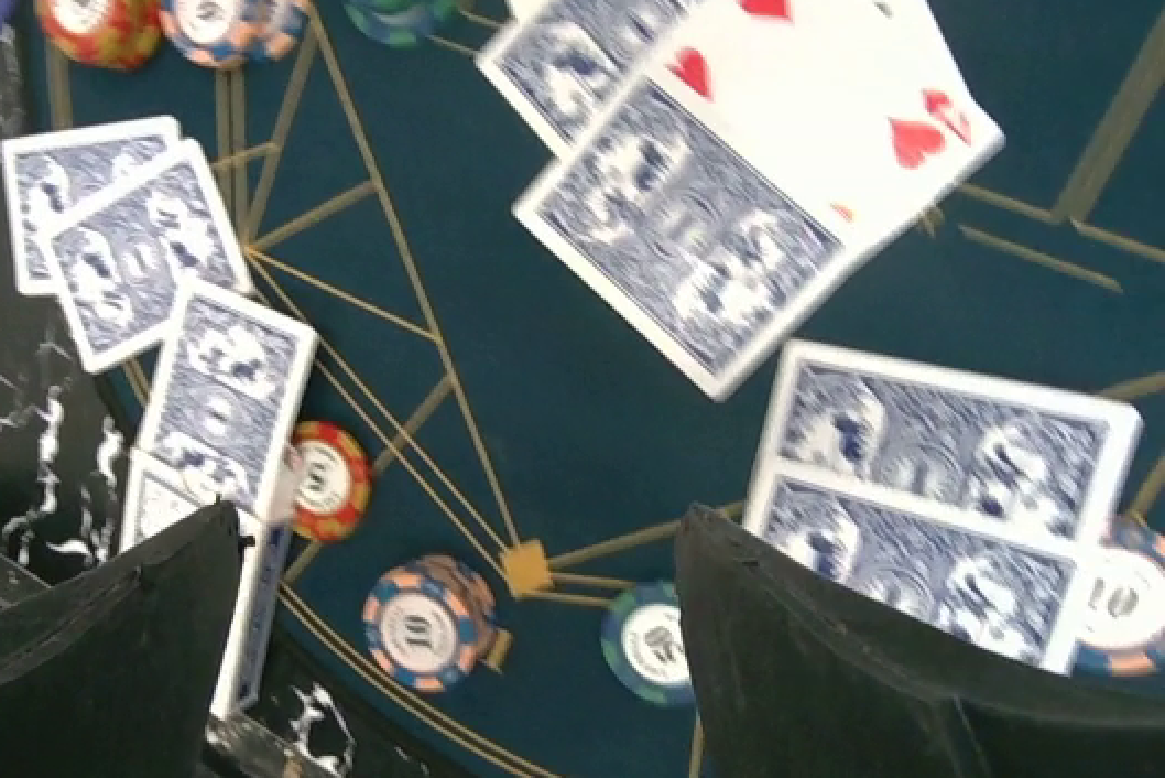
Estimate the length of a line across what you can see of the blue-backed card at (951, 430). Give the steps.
Actual span ≈ 3.7 cm
Edges: (936, 501), (964, 371)
Span in pixels = √((964 - 936)² + (501 - 371)²) = 133 px
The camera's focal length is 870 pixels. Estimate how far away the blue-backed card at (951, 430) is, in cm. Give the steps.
Depth = focal length × actual span / span in pixels = 870 × 3.7 / 133 = 24.2 cm
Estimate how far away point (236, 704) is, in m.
0.338
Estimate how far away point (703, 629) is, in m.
0.130
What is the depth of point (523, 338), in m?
0.288
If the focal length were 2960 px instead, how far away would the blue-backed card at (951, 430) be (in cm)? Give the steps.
Depth = focal length × actual span / span in pixels = 2960 × 3.7 / 133 = 82.3 cm
